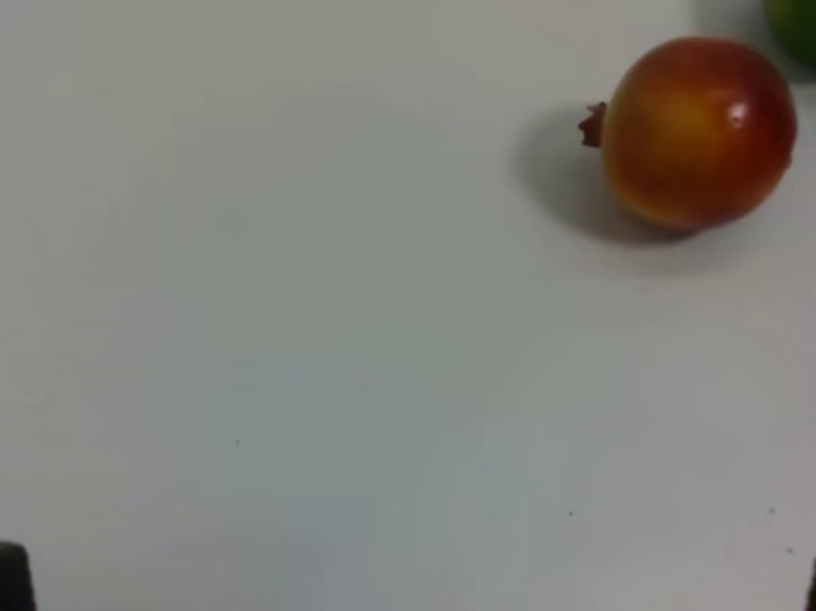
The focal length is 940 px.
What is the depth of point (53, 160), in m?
0.475
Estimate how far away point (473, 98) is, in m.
0.487
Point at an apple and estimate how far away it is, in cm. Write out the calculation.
Pixel: (697, 135)
Edge pixels: (645, 56), (748, 212)
Apparent size = √((748 − 645)² + (212 − 56)²) = 187 px
Actual size ≈ 8.1 cm
Distance = focal length × actual size / apparent size = 940 × 8.1 / 187 = 40.7 cm
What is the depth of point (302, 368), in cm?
41.5
